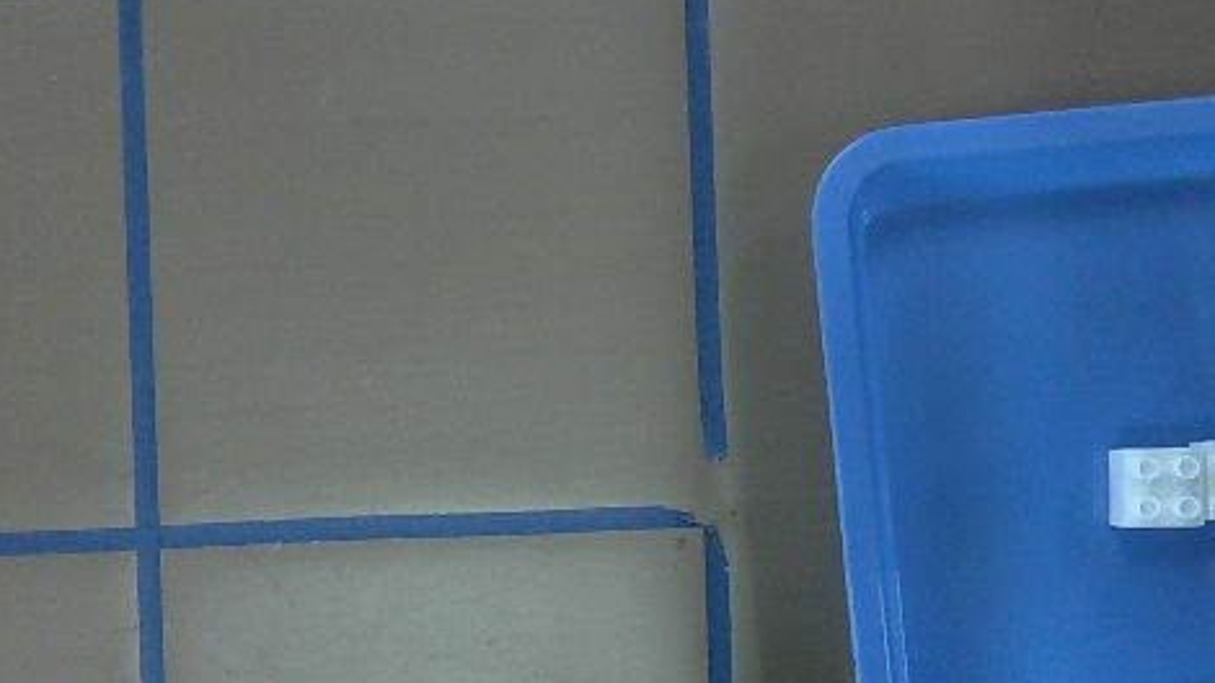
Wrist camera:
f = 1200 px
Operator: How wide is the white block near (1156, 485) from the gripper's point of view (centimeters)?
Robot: around 3.6 centimeters
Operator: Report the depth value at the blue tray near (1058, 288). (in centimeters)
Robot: around 50.7 centimeters
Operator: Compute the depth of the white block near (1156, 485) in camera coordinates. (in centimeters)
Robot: around 48.6 centimeters
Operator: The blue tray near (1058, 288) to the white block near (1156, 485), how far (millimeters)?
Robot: around 92 millimeters
